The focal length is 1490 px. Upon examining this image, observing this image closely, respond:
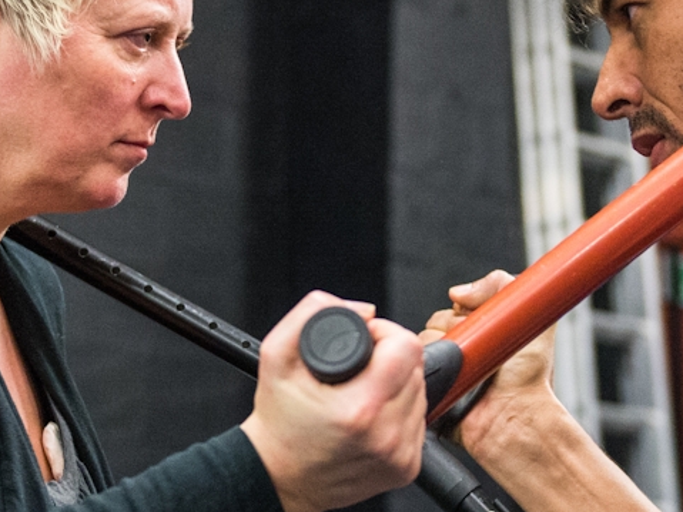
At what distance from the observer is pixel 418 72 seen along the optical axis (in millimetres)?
3865

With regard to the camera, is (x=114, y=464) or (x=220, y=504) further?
(x=114, y=464)

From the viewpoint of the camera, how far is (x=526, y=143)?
4.34 m

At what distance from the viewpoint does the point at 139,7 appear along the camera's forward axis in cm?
136

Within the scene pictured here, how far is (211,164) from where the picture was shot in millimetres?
4006

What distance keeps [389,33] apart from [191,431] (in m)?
1.13

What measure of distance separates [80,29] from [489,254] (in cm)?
267

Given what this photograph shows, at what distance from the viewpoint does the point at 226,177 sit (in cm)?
403

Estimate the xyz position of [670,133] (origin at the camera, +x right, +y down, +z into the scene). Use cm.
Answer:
(33, -12, 148)

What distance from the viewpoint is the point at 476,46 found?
13.2 feet

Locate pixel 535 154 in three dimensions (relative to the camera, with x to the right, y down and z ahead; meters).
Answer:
(0.57, -0.29, 4.33)

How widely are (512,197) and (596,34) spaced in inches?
32.2

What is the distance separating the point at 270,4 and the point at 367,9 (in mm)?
384

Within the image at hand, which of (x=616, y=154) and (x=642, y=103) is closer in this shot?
(x=642, y=103)

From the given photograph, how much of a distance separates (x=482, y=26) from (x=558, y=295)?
2.99m

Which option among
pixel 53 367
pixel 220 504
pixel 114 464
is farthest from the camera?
pixel 114 464

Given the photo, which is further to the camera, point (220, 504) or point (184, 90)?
point (184, 90)

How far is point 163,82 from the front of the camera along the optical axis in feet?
4.58

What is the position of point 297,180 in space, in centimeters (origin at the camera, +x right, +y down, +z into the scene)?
(-12, -20, 402)

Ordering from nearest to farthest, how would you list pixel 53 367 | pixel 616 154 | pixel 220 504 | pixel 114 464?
pixel 220 504
pixel 53 367
pixel 114 464
pixel 616 154

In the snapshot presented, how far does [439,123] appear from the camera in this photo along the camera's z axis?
389 cm

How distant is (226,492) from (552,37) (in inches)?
146

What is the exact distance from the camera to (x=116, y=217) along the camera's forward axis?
3776 mm
